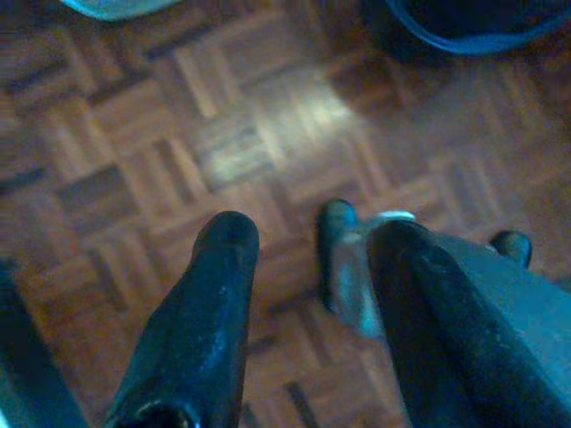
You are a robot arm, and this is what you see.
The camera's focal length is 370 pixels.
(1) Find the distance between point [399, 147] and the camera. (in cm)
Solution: Looks like 64.5cm.
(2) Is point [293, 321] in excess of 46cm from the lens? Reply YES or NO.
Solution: YES
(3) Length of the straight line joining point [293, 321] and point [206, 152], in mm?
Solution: Estimated: 351mm.
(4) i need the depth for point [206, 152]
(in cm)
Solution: 65.6cm from the camera.
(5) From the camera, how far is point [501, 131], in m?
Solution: 0.636m.
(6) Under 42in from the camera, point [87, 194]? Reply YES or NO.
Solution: YES
